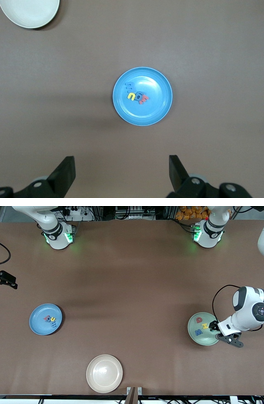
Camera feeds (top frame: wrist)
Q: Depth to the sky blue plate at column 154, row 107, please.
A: Roughly 22 inches
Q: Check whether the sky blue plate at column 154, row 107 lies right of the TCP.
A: Yes
